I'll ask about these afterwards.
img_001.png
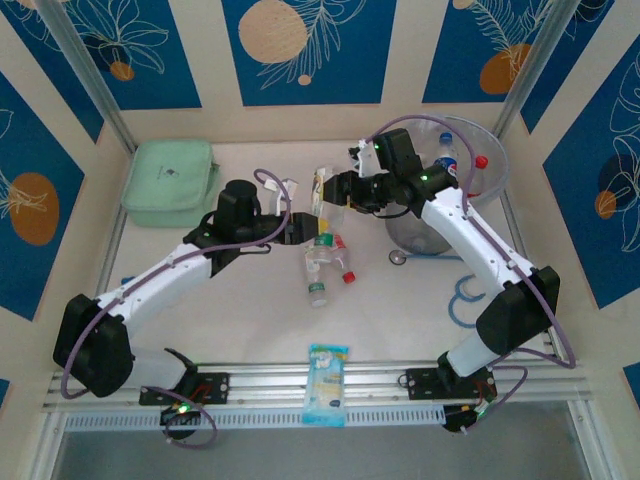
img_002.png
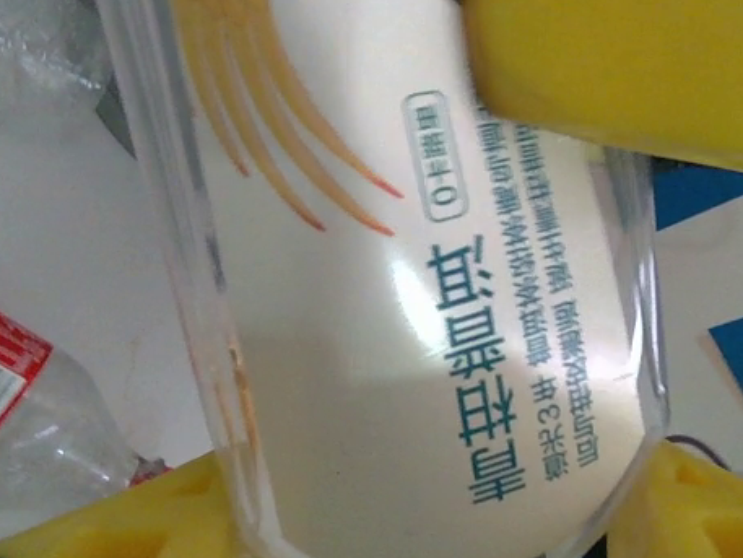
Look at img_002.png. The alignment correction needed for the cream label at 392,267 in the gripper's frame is 0.005 m left and 0.042 m up.
